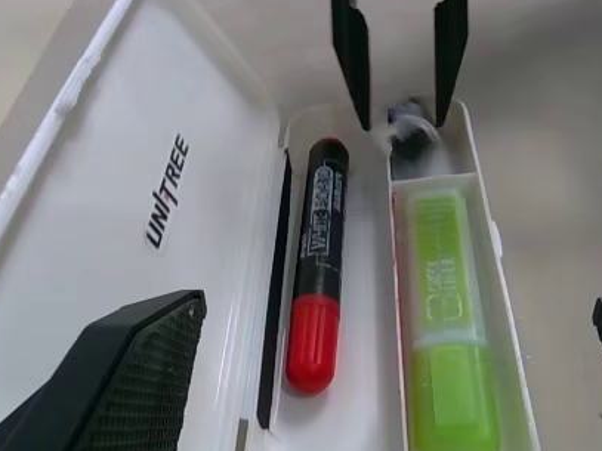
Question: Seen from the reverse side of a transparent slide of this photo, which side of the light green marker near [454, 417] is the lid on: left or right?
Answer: right

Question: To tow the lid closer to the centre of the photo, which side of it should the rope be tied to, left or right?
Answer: right

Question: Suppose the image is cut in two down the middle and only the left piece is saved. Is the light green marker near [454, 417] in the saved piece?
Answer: no

